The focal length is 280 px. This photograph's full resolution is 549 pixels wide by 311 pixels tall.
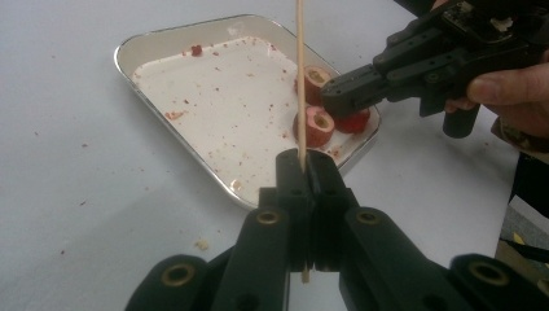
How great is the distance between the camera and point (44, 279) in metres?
0.109

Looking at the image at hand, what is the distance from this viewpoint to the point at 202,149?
16.5 cm

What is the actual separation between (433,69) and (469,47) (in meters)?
0.030

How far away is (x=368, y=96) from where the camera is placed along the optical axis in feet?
0.617

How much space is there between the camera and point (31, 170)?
0.130 metres

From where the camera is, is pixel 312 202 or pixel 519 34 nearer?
pixel 312 202

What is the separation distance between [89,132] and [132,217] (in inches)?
2.19

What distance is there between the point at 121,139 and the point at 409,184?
19.8cm

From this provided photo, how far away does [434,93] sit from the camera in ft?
0.550

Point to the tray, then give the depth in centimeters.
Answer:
[139, 43], 18.2 centimeters

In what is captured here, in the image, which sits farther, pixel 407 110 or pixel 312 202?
pixel 407 110

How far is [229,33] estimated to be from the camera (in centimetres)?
23.5

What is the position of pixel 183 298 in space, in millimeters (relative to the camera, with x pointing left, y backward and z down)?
(16, -49, 25)

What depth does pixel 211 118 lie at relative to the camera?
18.1 cm

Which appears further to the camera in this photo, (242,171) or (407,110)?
(407,110)

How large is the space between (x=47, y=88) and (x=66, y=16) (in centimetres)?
7.3

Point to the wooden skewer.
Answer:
[299, 78]

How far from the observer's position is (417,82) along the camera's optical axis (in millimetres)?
172

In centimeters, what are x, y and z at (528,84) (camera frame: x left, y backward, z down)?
(-14.3, -15.7, -4.0)
